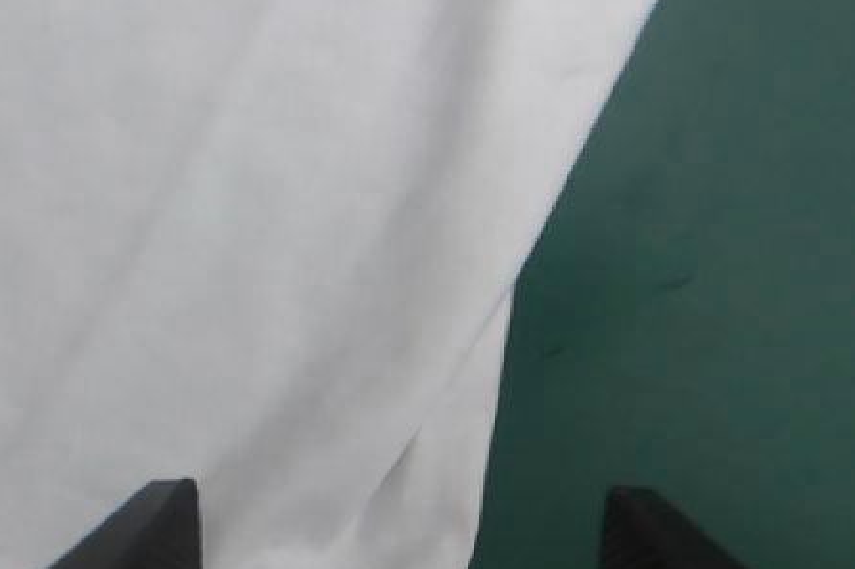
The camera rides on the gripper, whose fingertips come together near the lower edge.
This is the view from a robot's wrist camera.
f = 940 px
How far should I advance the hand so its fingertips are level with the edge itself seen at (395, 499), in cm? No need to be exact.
Around 10 centimetres to go.
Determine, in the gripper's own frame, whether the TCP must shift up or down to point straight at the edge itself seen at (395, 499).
It's down.
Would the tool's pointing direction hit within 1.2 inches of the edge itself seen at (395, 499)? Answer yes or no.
No.
